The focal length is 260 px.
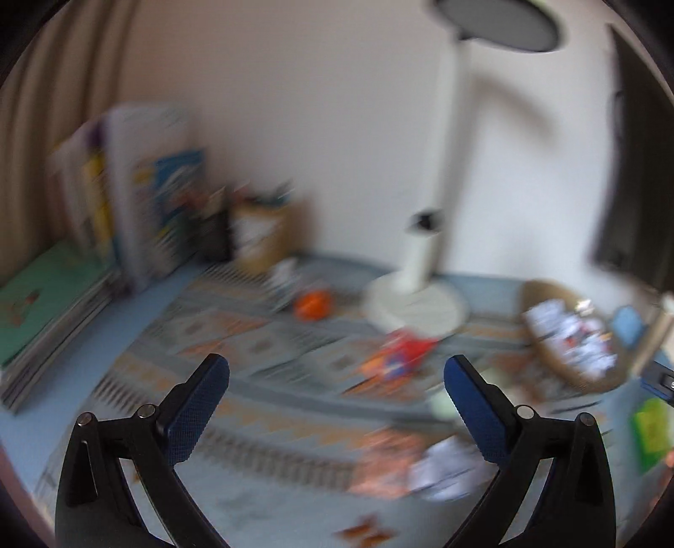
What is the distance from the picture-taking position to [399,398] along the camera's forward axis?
0.244 m

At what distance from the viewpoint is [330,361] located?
279 mm

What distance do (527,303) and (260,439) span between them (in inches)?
17.24

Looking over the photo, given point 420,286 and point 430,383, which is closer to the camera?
point 430,383

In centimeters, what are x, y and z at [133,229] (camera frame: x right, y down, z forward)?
(-28.2, -7.6, 28.0)

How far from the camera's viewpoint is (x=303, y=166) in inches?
14.96

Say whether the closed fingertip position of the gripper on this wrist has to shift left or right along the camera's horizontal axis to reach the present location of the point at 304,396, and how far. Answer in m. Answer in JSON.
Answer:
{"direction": "left", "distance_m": 0.028}

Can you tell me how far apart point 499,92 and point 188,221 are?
55.6cm

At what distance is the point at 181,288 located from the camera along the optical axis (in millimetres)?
354

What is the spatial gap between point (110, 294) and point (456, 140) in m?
0.569

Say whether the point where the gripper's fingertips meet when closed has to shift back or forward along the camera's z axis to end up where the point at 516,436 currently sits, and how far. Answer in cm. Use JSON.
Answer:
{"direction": "back", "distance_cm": 7.8}

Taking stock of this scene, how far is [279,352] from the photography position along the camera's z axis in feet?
0.925

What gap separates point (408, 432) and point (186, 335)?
272 mm

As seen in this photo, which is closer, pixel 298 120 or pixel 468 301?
pixel 298 120

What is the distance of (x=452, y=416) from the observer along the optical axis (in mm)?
223

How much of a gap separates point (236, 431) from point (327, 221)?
13.35 inches

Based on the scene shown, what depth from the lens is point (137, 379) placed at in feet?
0.686

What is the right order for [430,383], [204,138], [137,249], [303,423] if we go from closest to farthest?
[303,423] → [430,383] → [137,249] → [204,138]

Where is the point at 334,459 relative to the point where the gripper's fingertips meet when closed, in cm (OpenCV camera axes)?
(0.0, 11.3, 5.3)

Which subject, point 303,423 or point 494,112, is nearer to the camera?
point 303,423

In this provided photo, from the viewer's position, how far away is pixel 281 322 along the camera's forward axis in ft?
1.061

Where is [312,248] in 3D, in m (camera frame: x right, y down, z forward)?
(-0.039, -0.061, 0.458)

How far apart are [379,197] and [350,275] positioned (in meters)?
0.137

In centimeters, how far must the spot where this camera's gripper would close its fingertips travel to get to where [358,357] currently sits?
16.8

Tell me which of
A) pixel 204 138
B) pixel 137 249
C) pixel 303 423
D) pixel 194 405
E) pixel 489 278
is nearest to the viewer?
pixel 194 405

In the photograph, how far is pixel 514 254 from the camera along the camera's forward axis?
403 mm

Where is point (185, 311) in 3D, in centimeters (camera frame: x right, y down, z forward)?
(-20.5, 3.8, 31.5)
